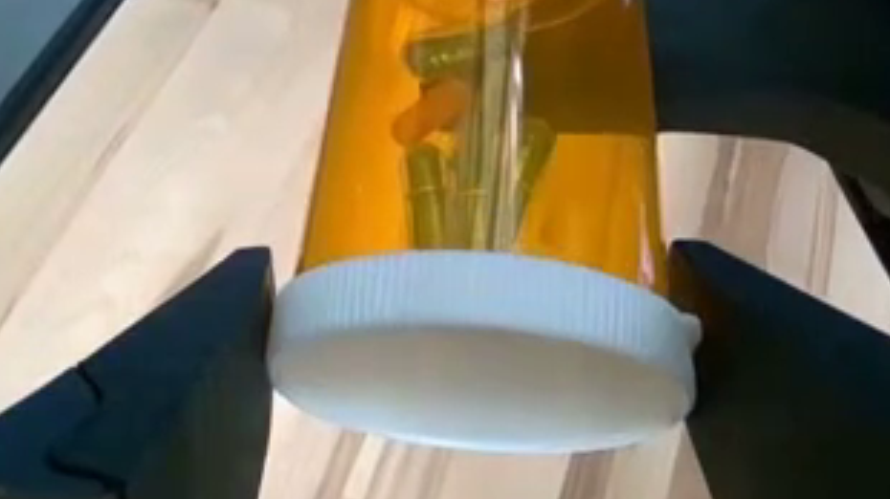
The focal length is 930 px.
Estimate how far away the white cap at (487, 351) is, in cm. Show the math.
Physical size ≈ 4.0 cm
Opposite edges: (272, 330), (689, 372)
Size in pixels = sqrt((689 - 272)^2 + (372 - 330)^2) = 419 px
Distance = focal length * physical size / size in pixels = 930 * 4.0 / 419 = 8.9 cm
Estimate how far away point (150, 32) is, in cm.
52.6
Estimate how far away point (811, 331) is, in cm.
8.0
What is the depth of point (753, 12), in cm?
14.4
